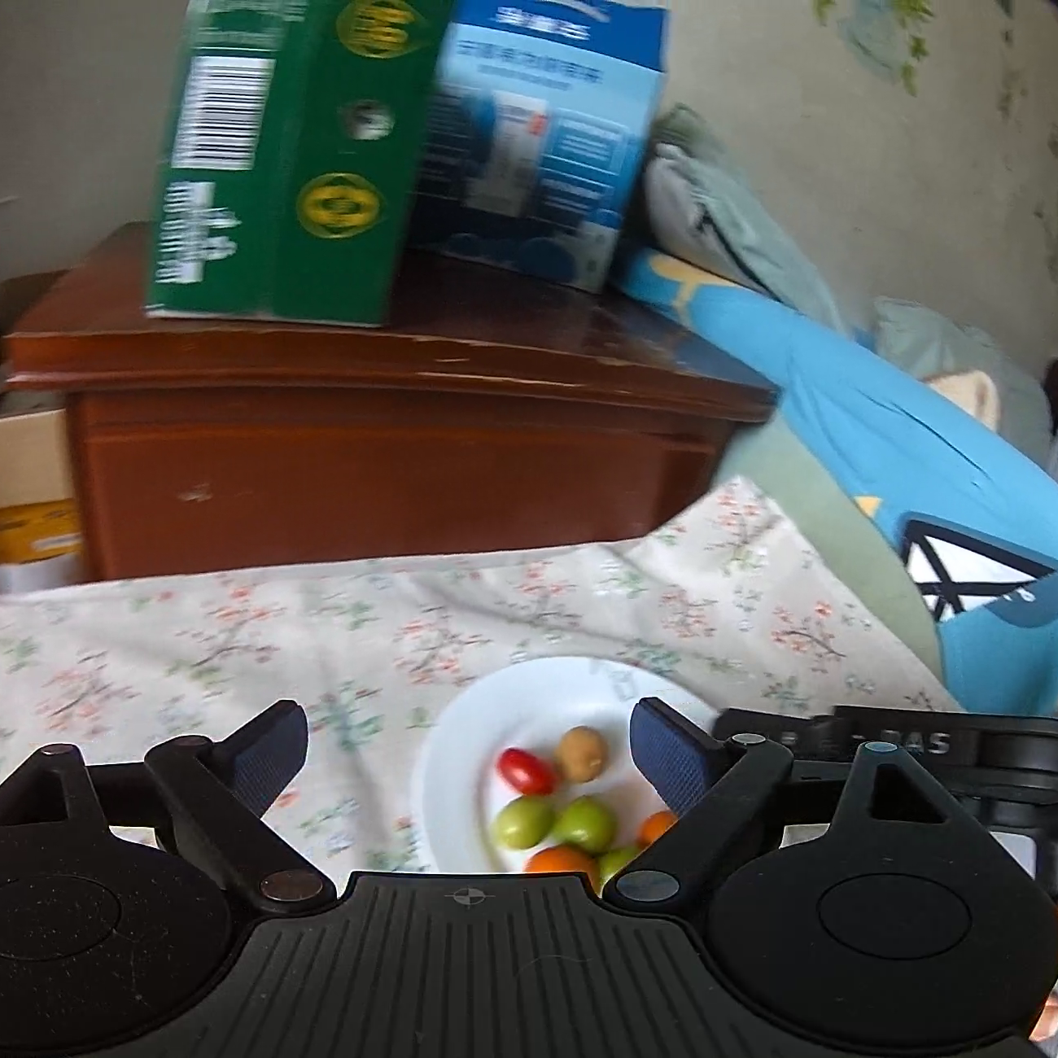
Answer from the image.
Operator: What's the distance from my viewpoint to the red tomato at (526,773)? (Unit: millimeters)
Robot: 276 mm or so.
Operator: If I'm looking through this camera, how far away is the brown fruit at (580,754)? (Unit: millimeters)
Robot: Somewhere near 287 mm.
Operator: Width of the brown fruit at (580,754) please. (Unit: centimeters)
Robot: It measures about 2.7 cm.
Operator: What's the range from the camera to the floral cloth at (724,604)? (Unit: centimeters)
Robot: About 44.1 cm.
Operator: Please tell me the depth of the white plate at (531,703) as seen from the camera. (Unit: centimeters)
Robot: Estimated at 32.7 cm.
